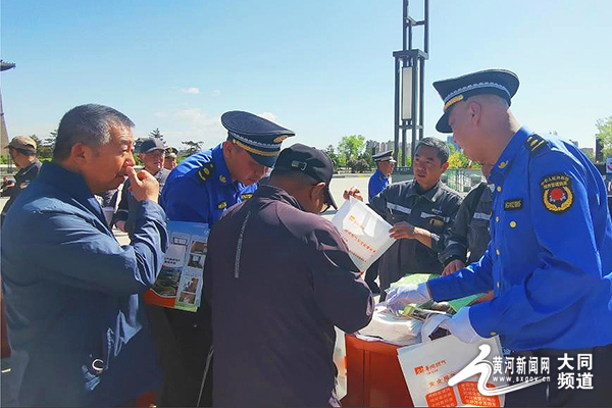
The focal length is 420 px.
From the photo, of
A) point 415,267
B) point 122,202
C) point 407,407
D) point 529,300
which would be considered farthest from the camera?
point 122,202

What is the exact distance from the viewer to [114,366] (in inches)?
59.1

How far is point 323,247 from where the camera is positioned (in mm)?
1364

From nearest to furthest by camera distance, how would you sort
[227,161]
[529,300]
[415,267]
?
1. [529,300]
2. [227,161]
3. [415,267]

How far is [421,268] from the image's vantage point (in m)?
3.45

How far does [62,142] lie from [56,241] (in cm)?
42

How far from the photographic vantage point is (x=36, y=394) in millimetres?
1399

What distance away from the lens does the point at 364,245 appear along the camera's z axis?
83.7 inches

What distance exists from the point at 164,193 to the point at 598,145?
161 feet

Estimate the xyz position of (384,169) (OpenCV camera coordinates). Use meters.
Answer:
(1.31, -0.57, 7.02)

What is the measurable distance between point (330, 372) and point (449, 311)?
69 centimetres

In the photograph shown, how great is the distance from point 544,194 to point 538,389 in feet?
2.32

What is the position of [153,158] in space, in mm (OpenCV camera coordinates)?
(-1931, -575, 5305)

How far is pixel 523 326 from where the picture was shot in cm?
151

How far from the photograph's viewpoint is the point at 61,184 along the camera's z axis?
1489mm

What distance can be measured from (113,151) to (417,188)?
2.64 meters

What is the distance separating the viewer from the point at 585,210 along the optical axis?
4.36 ft

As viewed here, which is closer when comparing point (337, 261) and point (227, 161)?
point (337, 261)

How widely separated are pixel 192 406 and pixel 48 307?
974mm

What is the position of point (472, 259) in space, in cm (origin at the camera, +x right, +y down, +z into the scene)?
(126, 42, 316)

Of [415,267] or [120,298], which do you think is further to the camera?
[415,267]

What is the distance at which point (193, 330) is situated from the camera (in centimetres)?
209
